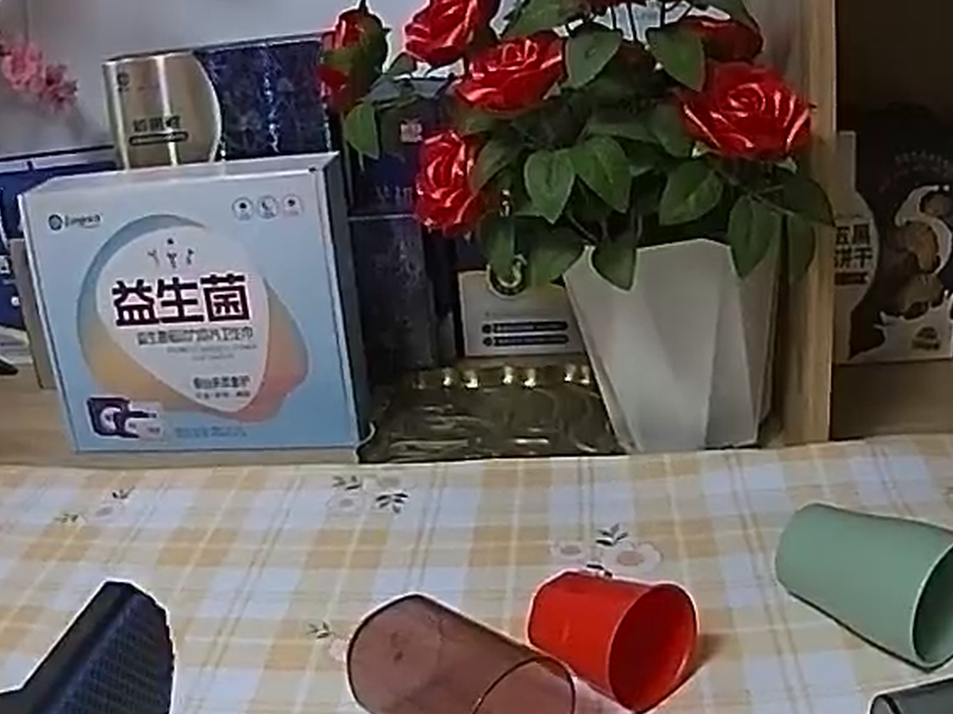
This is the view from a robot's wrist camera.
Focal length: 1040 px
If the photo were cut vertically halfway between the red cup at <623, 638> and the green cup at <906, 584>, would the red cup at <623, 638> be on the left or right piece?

left

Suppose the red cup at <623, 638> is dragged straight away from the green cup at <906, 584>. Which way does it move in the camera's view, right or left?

left

